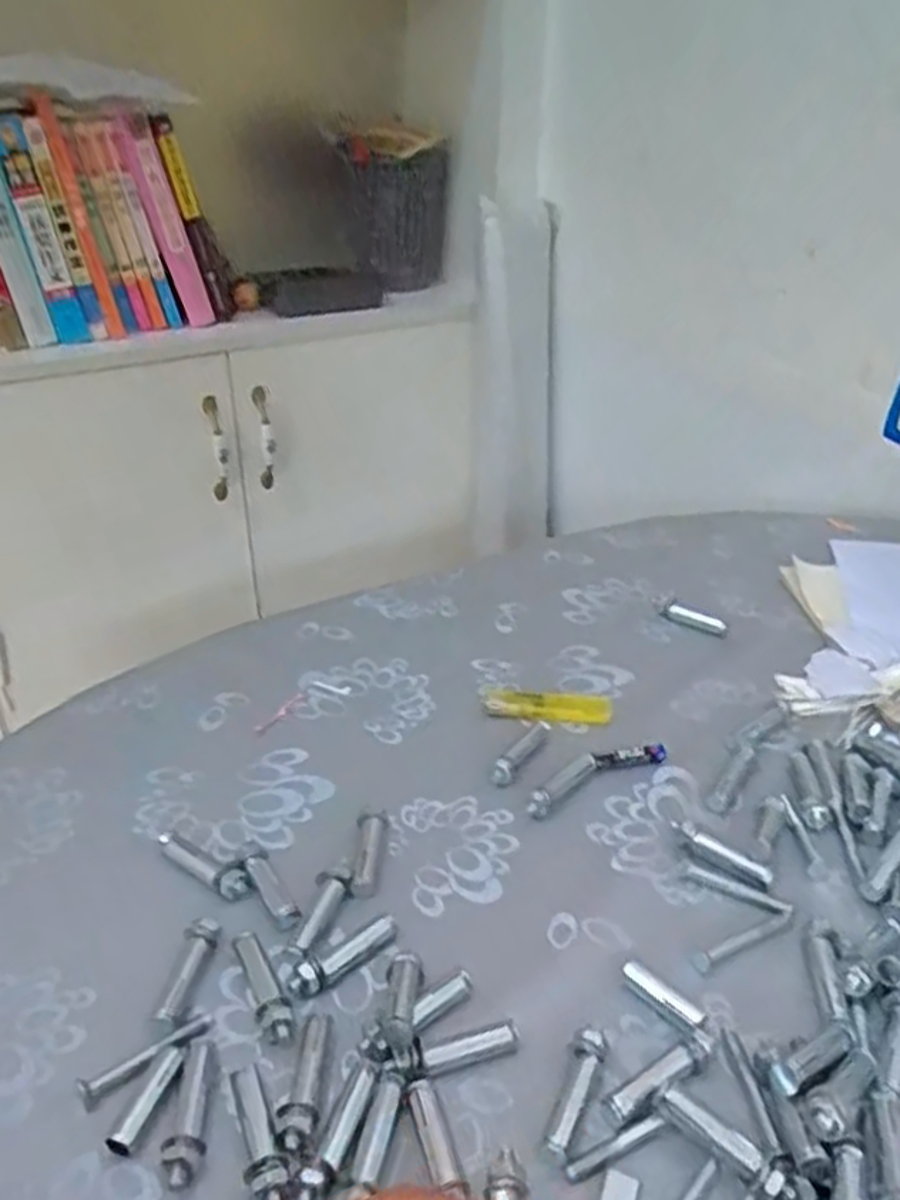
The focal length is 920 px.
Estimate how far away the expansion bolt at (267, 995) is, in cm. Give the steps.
Opposite edges: (248, 933), (283, 1044)
Actual span ≈ 5.1 cm
Span in the image = √((283 - 248)² + (1044 - 933)²) = 116 px
Depth = focal length · actual span / span in the image = 920 · 5.1 / 116 = 40.4 cm
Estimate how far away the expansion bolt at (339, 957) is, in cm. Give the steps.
Opposite edges: (289, 989), (397, 929)
Actual span ≈ 5.5 cm
Span in the image = √((397 - 289)² + (989 - 929)²) = 124 px
Depth = focal length · actual span / span in the image = 920 · 5.5 / 124 = 40.8 cm
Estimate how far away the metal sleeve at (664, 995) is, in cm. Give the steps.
Opposite edges: (622, 967), (703, 1029)
Actual span ≈ 4.4 cm
Span in the image = √((703 - 622)² + (1029 - 967)²) = 102 px
Depth = focal length · actual span / span in the image = 920 · 4.4 / 102 = 39.7 cm
